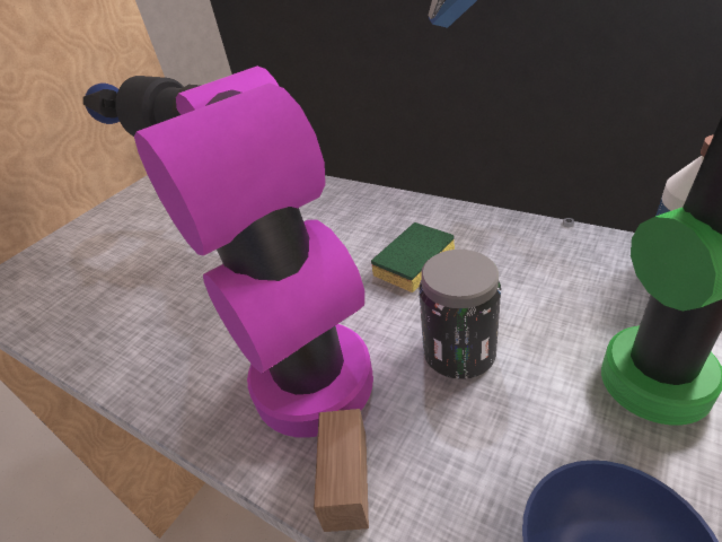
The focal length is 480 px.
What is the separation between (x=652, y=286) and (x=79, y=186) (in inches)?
34.89

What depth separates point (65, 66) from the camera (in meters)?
0.782

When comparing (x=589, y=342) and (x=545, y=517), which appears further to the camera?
(x=589, y=342)

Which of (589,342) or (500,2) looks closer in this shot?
(589,342)

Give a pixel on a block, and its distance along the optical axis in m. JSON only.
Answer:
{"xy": [341, 472], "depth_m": 0.379}

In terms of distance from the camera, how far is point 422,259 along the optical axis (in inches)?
23.48

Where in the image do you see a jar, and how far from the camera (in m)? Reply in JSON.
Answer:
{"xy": [459, 313], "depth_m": 0.421}

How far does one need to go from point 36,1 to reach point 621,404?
0.950 metres

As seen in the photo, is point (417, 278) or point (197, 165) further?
point (417, 278)

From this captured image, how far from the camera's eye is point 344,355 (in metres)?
0.483

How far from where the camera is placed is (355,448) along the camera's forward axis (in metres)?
0.393

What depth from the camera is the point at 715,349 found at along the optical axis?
1.545 feet

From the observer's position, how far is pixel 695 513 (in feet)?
1.070

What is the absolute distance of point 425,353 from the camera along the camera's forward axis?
0.493 meters

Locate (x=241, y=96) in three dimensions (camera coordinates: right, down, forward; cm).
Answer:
(-8.6, -12.6, 34.6)

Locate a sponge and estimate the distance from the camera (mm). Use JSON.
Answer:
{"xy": [411, 255], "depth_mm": 605}

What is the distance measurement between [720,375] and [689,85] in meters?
0.455

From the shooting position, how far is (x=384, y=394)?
1.583ft

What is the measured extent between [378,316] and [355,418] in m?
0.172

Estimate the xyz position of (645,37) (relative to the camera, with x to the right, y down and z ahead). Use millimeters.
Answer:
(392, -321, 656)
